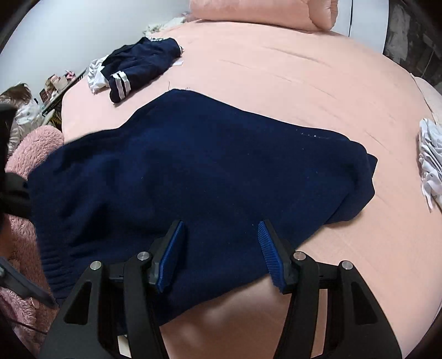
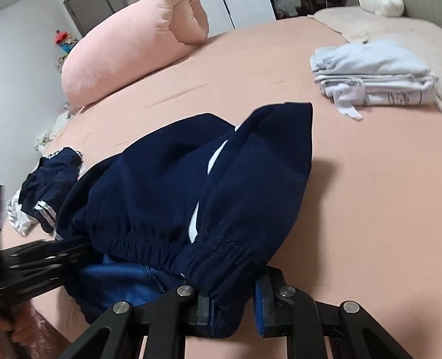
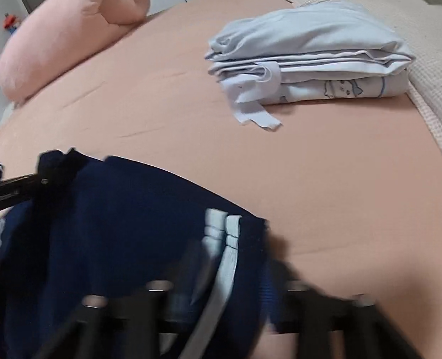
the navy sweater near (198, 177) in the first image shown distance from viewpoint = 0.14 m
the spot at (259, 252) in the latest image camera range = 0.10 m
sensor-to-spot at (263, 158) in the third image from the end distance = 0.14 m
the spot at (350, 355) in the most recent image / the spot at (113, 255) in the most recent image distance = 0.13 m
